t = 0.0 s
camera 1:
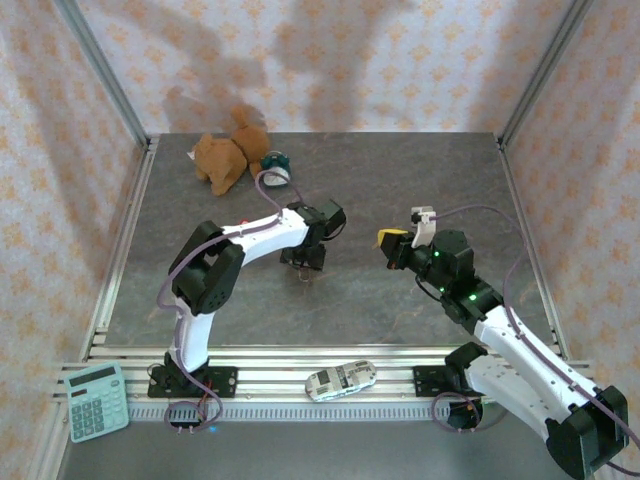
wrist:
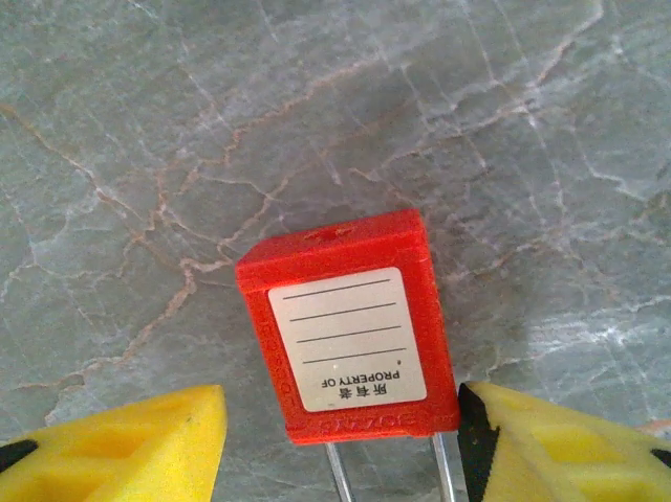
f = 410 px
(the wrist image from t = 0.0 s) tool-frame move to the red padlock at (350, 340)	Right 0 centimetres, up 2 centimetres, back 0 centimetres.
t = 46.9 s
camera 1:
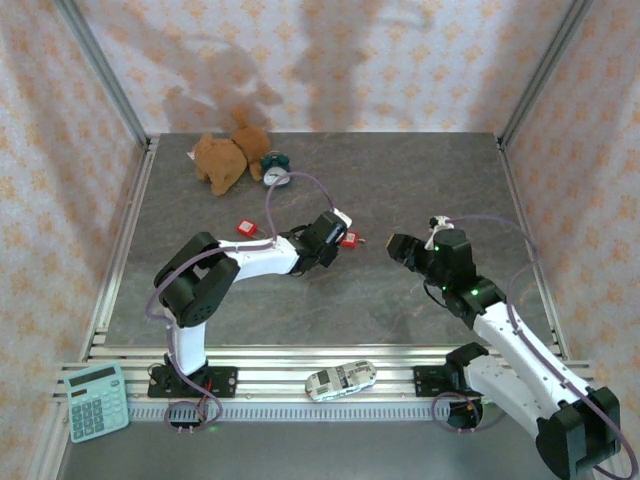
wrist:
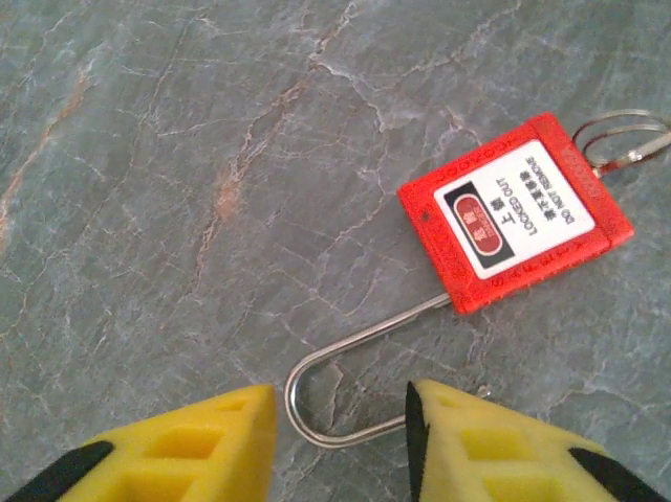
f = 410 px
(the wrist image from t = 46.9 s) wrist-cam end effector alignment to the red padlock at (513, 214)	Right 4 centimetres, up 3 centimetres.
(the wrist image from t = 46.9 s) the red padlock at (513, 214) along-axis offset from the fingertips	3 centimetres.
